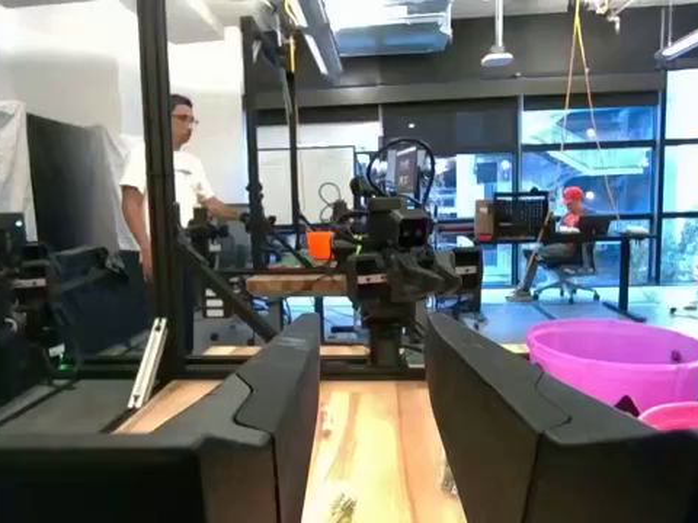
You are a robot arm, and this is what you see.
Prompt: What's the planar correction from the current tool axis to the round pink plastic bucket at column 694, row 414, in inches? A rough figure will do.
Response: Shift 11 inches to the right and 8 inches down.

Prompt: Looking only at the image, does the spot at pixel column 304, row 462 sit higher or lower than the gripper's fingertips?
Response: In the image, the spot at pixel column 304, row 462 appears lower than the gripper's fingertips.

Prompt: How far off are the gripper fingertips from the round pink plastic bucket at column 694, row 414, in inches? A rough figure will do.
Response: Distance is 16 inches.

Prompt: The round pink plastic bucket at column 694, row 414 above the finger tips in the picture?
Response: No.

